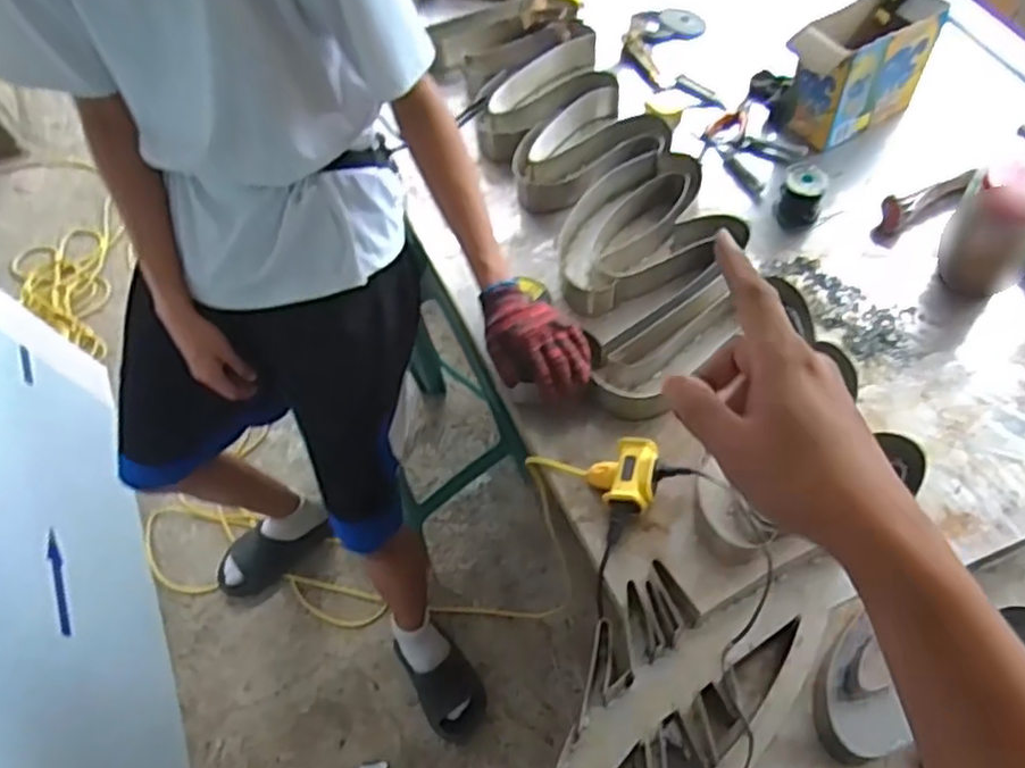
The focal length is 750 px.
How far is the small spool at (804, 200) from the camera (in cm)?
114.6
